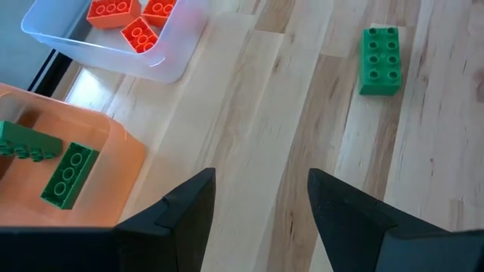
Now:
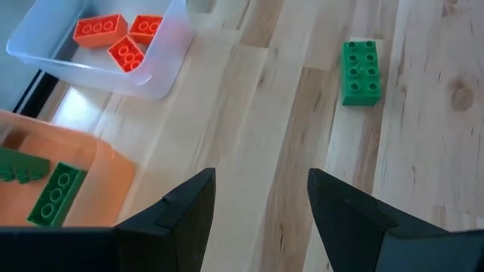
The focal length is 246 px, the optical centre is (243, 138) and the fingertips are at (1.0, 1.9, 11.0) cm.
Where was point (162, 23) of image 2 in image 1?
[176, 4]
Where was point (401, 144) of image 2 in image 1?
[419, 135]
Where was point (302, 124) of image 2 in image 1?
[317, 111]
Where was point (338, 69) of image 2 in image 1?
[357, 57]
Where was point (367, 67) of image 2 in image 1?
[388, 55]
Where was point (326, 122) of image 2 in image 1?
[341, 111]
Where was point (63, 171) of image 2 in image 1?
[76, 150]
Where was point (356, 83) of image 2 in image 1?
[376, 71]
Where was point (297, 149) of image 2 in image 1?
[311, 137]
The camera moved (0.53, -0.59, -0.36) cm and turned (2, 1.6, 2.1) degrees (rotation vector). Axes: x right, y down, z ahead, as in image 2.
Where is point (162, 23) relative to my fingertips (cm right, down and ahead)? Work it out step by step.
In image 1: (176, 4)
Lens distortion: small
Without the rotation = (176, 4) rotated by (-2, -1.6, -2.1) degrees = (165, 17)
Parallax in y = 17 - 23 = -6 px, too small to triangulate
Depth by eye ≈ 24.0 cm
Right of the camera ≈ -8.0 cm
Down from the camera ≈ -11.4 cm
Offset = (right, down, depth) - fingertips = (-8.0, -11.4, 24.0) - (1.0, 1.9, 11.0) = (-9.0, -13.3, 13.0) cm
Would closing now pinch that exact spot? no
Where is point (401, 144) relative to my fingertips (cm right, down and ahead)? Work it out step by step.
In image 1: (419, 135)
Lens distortion: small
Without the rotation = (419, 135) rotated by (-2, -1.6, -2.1) degrees = (409, 137)
Parallax in x = 409 - 401 = 8 px, too small to triangulate
Depth by eye ≈ 22.2 cm
Right of the camera ≈ 14.4 cm
Down from the camera ≈ 0.6 cm
Offset = (right, down, depth) - fingertips = (14.4, 0.6, 22.2) - (1.0, 1.9, 11.0) = (13.4, -1.3, 11.2) cm
Would closing now pinch that exact spot? no
